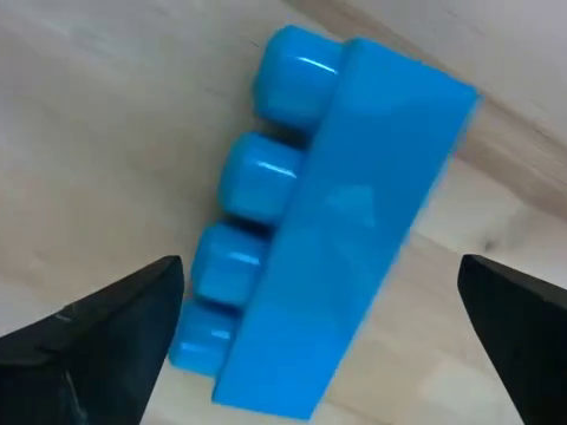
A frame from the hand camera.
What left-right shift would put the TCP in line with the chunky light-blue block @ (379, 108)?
11 mm right
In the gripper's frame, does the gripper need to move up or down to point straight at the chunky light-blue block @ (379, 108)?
up
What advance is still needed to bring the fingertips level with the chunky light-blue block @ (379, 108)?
7 mm
